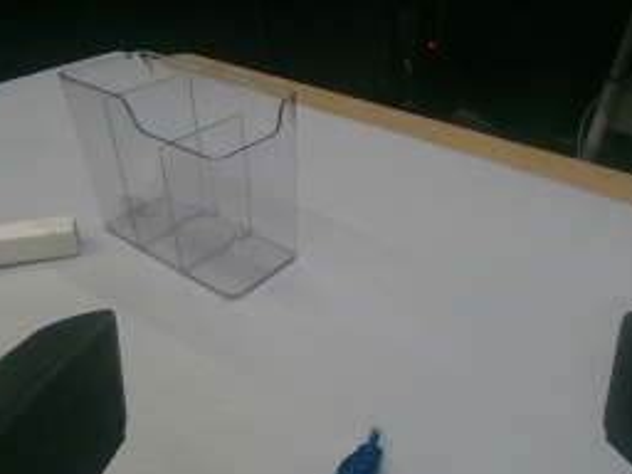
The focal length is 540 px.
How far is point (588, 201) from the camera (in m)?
0.393
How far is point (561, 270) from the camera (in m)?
0.326
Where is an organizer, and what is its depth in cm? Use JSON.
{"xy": [186, 203], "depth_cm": 28.0}
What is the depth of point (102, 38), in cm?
106.2
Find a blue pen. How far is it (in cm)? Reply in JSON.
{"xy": [359, 467], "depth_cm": 21.1}
